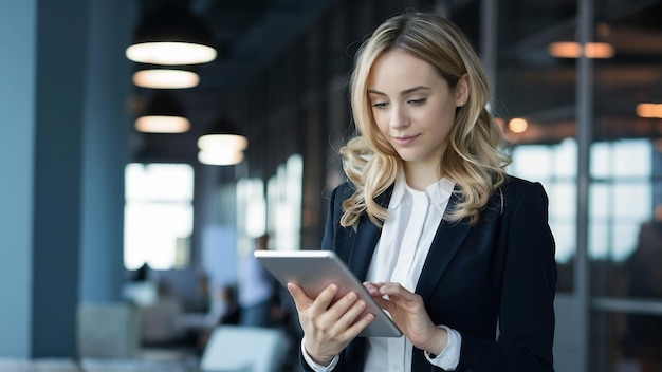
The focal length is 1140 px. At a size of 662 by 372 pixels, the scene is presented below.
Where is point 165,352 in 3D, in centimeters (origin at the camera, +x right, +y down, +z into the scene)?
(-213, 214, 1461)

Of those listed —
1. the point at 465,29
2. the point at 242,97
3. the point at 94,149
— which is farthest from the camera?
the point at 242,97

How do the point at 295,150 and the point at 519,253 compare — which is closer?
the point at 519,253

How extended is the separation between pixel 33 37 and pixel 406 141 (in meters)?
3.54

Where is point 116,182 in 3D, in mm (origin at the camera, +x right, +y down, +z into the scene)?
(-1772, -31, 9391)

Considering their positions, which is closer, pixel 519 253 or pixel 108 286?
pixel 519 253

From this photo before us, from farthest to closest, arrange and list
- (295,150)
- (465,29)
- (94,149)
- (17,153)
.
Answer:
1. (295,150)
2. (94,149)
3. (465,29)
4. (17,153)

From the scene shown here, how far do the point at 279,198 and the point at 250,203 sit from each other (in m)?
3.85

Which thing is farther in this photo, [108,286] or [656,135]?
[108,286]

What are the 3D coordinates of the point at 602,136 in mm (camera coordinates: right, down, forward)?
(1487, -270, 6223)

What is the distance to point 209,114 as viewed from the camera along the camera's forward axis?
2712 centimetres

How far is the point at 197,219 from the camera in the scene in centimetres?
3164

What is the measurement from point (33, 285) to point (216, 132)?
8.26 m

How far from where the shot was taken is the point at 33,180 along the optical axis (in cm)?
497

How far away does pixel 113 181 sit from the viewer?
939 centimetres

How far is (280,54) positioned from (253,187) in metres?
3.57

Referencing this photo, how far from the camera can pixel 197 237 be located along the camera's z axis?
1241 inches

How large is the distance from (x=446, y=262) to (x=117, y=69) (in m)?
8.09

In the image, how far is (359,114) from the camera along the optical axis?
1.74 meters

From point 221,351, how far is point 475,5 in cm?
330

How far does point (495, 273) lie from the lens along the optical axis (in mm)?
1671

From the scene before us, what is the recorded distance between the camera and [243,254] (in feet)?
64.8

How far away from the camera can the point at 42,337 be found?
5039mm
